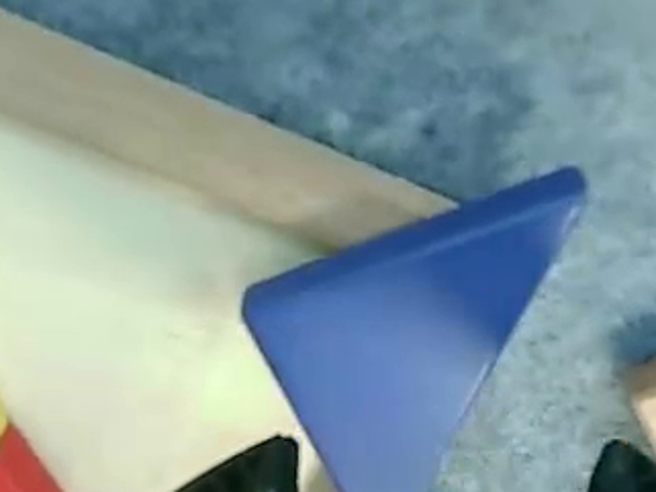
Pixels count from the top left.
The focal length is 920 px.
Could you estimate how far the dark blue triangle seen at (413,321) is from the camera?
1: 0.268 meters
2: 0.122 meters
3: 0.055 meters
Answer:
2
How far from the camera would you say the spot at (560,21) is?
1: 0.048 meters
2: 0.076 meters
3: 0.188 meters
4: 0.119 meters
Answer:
4
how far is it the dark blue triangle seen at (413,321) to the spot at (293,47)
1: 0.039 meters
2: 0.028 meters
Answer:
1
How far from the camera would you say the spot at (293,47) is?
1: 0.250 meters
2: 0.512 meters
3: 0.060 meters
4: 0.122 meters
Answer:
4
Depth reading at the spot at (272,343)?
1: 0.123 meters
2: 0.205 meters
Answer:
1
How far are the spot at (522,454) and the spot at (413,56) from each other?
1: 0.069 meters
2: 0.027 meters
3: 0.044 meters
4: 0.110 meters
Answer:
1
